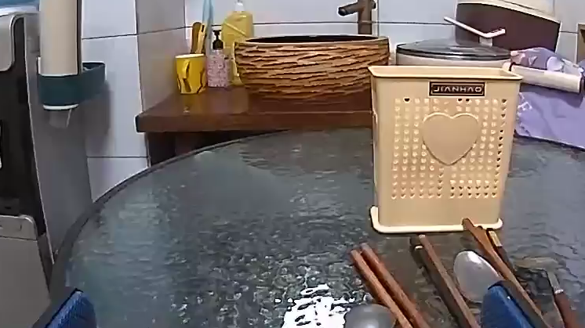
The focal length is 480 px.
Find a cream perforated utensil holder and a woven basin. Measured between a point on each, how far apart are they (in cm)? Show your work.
Cream perforated utensil holder: pixel (445, 126), depth ~ 42.4 cm
Woven basin: pixel (274, 66), depth ~ 105.5 cm
Offset in the image plane ~ 23.9 cm
Depth offset = 105.5 - 42.4 = 63.1 cm
Total distance = sqrt(offset in the image plane**2 + depth offset**2) = sqrt(23.9**2 + 63.1**2) = 67.5 cm
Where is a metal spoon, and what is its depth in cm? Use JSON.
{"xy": [366, 327], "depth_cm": 31.8}
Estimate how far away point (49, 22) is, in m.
0.84
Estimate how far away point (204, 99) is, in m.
1.21
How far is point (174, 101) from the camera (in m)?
1.20
